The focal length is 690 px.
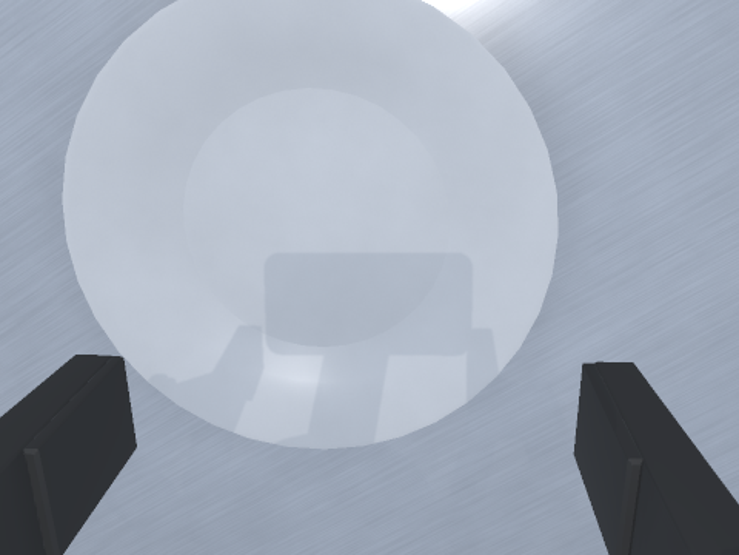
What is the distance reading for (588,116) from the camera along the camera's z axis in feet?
1.02

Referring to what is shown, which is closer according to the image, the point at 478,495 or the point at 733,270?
the point at 733,270

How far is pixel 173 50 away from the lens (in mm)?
297

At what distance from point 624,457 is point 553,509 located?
33.7 centimetres

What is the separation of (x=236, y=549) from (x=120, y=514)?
2.70 inches

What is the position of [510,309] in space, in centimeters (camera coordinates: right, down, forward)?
(6.7, 1.5, 32.5)

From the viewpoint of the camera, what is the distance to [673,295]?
1.109 feet

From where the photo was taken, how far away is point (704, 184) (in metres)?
0.32

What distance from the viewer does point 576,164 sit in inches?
12.58

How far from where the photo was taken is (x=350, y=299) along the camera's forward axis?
1.134 feet

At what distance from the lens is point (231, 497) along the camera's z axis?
1.297ft

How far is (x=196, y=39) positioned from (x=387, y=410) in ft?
0.63

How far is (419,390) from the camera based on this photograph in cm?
34.6

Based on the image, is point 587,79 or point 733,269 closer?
point 587,79

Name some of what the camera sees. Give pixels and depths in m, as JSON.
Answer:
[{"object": "plate", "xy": [310, 215], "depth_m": 0.332}]

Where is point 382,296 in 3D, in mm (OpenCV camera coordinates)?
(7, 10, 344)

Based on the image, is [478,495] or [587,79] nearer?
[587,79]

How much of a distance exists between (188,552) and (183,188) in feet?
0.71
